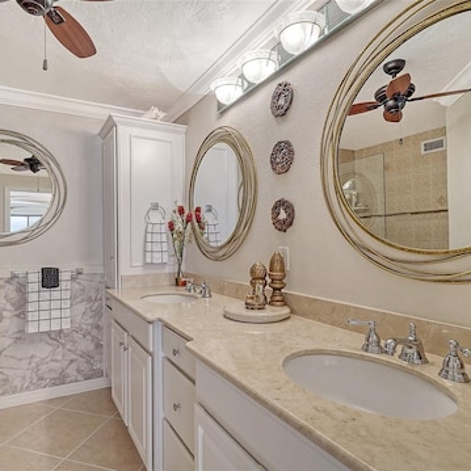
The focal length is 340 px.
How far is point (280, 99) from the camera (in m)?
1.72
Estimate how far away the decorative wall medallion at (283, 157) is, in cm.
170.8
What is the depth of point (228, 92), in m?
2.06
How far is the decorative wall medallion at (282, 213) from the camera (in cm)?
170.4
